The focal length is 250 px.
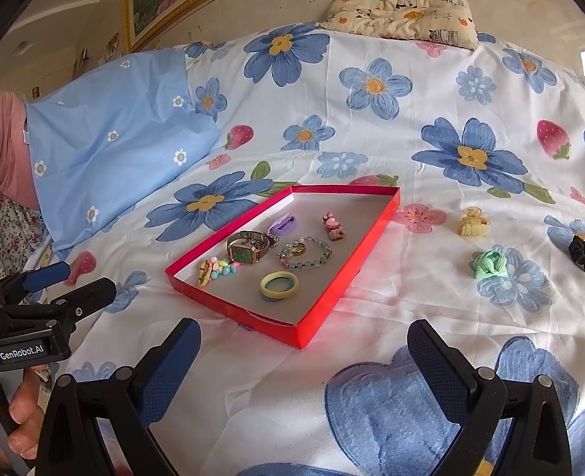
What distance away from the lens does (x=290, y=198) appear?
46.9 cm

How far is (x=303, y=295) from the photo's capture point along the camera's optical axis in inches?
9.22

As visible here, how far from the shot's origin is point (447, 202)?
33.0 centimetres

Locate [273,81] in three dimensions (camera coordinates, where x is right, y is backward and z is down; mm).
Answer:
(-58, -620, -454)

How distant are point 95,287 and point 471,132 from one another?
71.6 cm

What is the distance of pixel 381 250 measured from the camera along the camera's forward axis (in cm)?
27.6

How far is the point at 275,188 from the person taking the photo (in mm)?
510

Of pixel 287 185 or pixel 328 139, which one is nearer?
pixel 287 185

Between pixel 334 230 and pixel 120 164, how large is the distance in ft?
2.092

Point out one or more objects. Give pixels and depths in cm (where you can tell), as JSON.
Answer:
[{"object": "watch", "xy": [244, 250], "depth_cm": 29.9}, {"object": "bead bracelet", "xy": [305, 252]}, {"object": "yellow ring", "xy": [280, 284]}, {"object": "yellow clip", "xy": [473, 223], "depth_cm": 25.3}, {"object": "green scrunchie", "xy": [491, 264], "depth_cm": 19.5}]

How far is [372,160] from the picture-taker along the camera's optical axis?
50.7cm

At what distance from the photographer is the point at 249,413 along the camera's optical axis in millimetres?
124

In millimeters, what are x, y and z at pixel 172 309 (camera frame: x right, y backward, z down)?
(-122, -224, 71)

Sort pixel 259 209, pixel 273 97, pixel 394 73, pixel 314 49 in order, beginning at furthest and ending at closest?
pixel 273 97, pixel 314 49, pixel 394 73, pixel 259 209

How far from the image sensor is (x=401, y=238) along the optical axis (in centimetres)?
29.0

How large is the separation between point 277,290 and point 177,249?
0.710 feet

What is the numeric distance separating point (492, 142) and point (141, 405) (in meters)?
0.720
